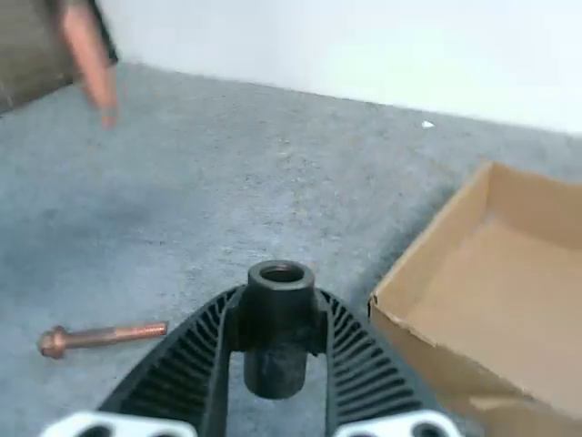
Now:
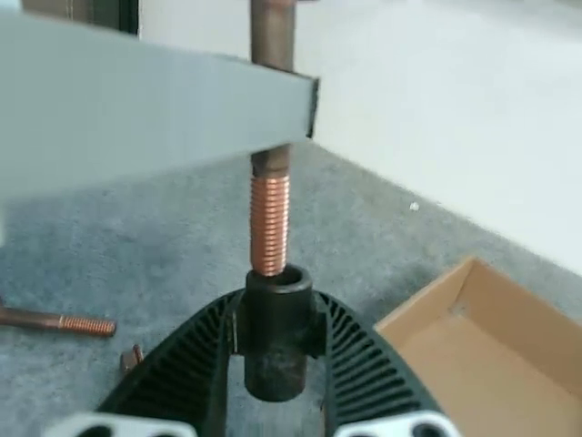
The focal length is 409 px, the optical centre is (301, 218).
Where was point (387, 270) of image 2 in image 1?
[411, 201]
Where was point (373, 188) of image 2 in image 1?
[382, 122]
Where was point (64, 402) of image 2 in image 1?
hidden
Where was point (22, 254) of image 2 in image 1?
[72, 284]
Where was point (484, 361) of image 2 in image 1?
[526, 263]
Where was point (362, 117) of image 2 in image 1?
[351, 53]
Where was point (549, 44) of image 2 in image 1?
out of view
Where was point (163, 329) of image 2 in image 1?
hidden
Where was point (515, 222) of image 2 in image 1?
[538, 110]
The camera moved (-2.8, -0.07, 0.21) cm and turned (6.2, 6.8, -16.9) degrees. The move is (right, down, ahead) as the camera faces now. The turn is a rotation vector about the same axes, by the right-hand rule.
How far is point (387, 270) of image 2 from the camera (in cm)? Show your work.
In image 1: (411, 201)
Lens distortion: small
Without the rotation = (411, 201) rotated by (-6.2, -6.8, 16.9) degrees = (355, 270)
Shift in x = 355 - 387 = -32 px
Pixels from centre = 355 - 301 = 54 px
Depth = (focal length * move right - pixels from centre * move ahead) / shift = (409 * (-2.8) - 54 * 0.21) / (-32) = (-1145.2 - 11.34) / (-32) = -1156.54 / (-32) = 36.1 cm
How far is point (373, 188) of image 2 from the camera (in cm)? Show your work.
In image 1: (382, 122)
Lens distortion: small
Without the rotation = (382, 122) rotated by (-6.2, -6.8, 16.9) degrees = (349, 188)
Shift in x = 349 - 373 = -24 px
Pixels from centre = 349 - 301 = 48 px
Depth = (focal length * move right - pixels from centre * move ahead) / shift = (409 * (-2.8) - 48 * 0.21) / (-24) = (-1145.2 - 10.08) / (-24) = -1155.28 / (-24) = 48.1 cm
